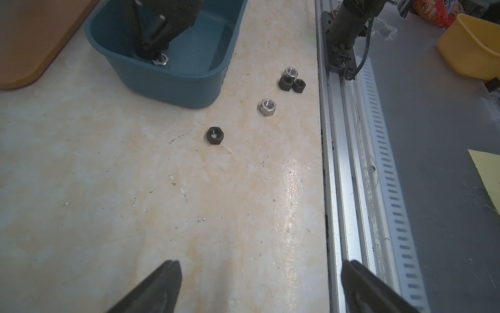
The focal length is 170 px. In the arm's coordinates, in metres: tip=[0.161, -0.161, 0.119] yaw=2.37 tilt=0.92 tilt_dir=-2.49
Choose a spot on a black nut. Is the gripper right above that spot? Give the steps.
Black nut: pixel (214, 134)
Spot straight below the gripper: (237, 259)
Gap right in the image ≈ -0.039 m
Gap up in the image ≈ 0.148 m
Image right, in the arm's axes = (cos(yaw), sin(yaw)) = (cos(2.37), sin(2.37)) = (-0.717, 0.697)
Image up, in the arm's axes = (-sin(yaw), cos(yaw)) = (-0.697, -0.717)
Move = gap right · image right + gap up · image up = -0.039 · (-0.717, 0.697) + 0.148 · (-0.697, -0.717) = (-0.075, -0.133) m
New position = tip + move = (0.161, -0.161) + (-0.075, -0.133) = (0.086, -0.294) m
Length of the move = √((-0.075)² + (-0.133)²) = 0.153 m
Lined up (within 0.02 m)? 0.153 ≥ 0.02, so no
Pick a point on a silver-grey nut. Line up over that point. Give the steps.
Silver-grey nut: pixel (268, 106)
Spot straight below the gripper: (237, 259)
Gap right in the image ≈ 0.042 m
Gap up in the image ≈ 0.208 m
Image right, in the arm's axes = (cos(yaw), sin(yaw)) = (cos(2.37), sin(2.37)) = (-0.717, 0.697)
Image up, in the arm's axes = (-sin(yaw), cos(yaw)) = (-0.697, -0.717)
Move = gap right · image right + gap up · image up = 0.042 · (-0.717, 0.697) + 0.208 · (-0.697, -0.717) = (-0.175, -0.120) m
New position = tip + move = (0.161, -0.161) + (-0.175, -0.120) = (-0.014, -0.281) m
Length of the move = √((-0.175)² + (-0.120)²) = 0.212 m
Lined up before the move (within 0.02 m)? 0.212 ≥ 0.02, so no
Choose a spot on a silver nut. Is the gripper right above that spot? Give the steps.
Silver nut: pixel (290, 71)
Spot straight below the gripper: (237, 259)
Gap right in the image ≈ 0.087 m
Gap up in the image ≈ 0.292 m
Image right, in the arm's axes = (cos(yaw), sin(yaw)) = (cos(2.37), sin(2.37)) = (-0.717, 0.697)
Image up, in the arm's axes = (-sin(yaw), cos(yaw)) = (-0.697, -0.717)
Move = gap right · image right + gap up · image up = 0.087 · (-0.717, 0.697) + 0.292 · (-0.697, -0.717) = (-0.266, -0.149) m
New position = tip + move = (0.161, -0.161) + (-0.266, -0.149) = (-0.105, -0.310) m
Length of the move = √((-0.266)² + (-0.149)²) = 0.305 m
Lined up (within 0.02 m)? 0.305 ≥ 0.02, so no
